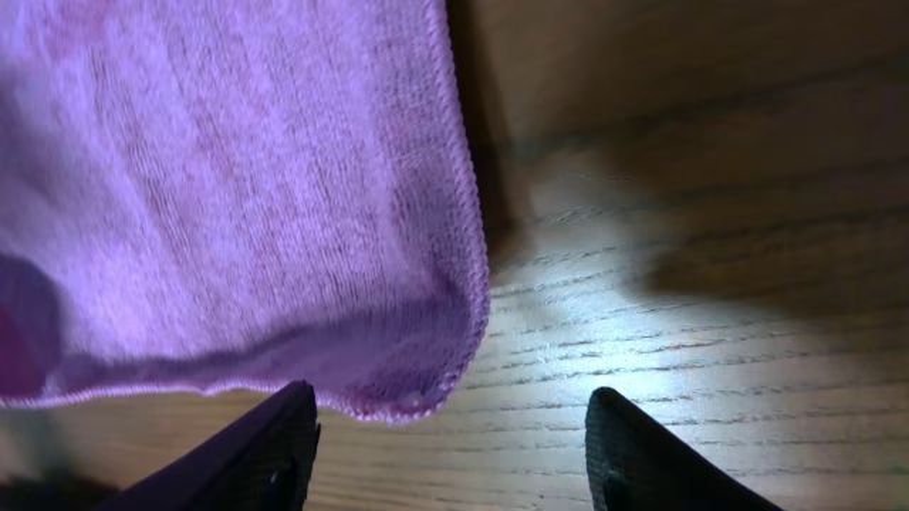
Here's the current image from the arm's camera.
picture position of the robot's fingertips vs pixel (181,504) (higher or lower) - higher
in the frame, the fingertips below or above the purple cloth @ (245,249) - below
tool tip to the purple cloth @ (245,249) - 10.1 centimeters
